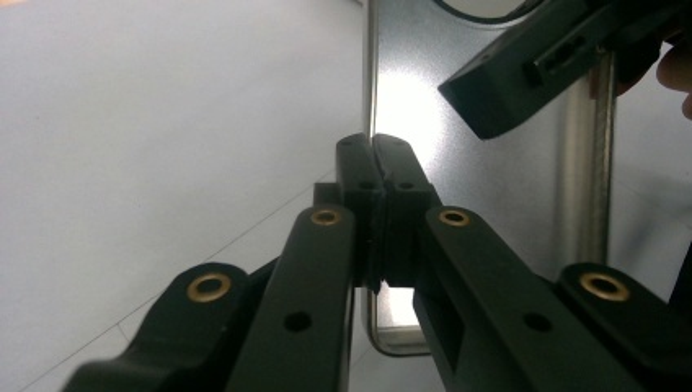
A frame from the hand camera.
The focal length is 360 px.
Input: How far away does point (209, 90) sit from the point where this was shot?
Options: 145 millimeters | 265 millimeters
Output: 265 millimeters
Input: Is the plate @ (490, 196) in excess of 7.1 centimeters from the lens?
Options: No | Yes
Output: Yes
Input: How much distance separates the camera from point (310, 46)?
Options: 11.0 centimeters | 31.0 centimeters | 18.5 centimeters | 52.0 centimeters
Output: 31.0 centimeters
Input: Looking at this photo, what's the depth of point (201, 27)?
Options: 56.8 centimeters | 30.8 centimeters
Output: 30.8 centimeters
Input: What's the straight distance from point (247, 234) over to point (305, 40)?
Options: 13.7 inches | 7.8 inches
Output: 7.8 inches
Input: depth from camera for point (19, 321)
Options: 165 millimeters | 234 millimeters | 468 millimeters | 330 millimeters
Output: 165 millimeters
